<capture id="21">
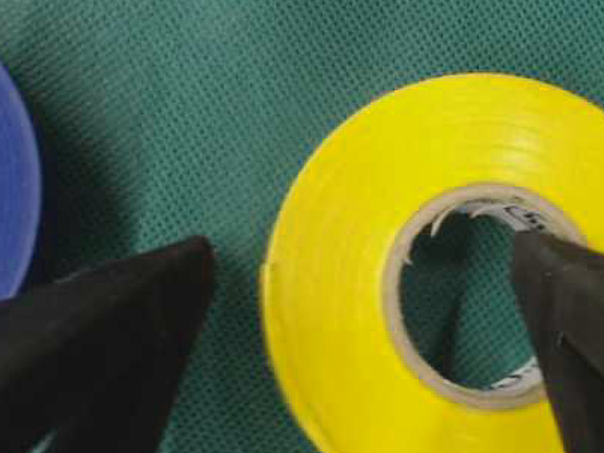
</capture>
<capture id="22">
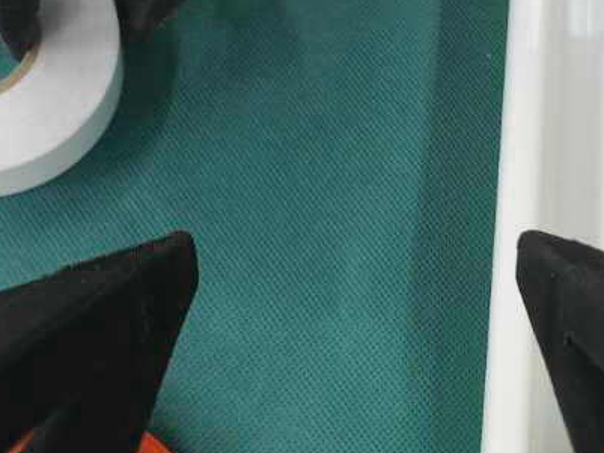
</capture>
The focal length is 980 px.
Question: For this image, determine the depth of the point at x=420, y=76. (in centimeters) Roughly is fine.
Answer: 28 cm.

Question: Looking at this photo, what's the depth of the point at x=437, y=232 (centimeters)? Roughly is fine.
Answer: 27 cm.

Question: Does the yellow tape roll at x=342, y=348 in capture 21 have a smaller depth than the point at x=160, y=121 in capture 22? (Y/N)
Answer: Y.

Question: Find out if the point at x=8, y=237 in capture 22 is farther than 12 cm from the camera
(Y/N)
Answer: Y.

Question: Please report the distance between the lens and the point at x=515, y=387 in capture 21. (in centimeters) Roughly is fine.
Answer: 16 cm.

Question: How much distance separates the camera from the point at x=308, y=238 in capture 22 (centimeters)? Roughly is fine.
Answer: 26 cm.

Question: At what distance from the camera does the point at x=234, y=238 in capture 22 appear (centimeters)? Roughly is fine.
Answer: 26 cm.

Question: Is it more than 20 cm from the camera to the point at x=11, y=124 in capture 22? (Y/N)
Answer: Y.

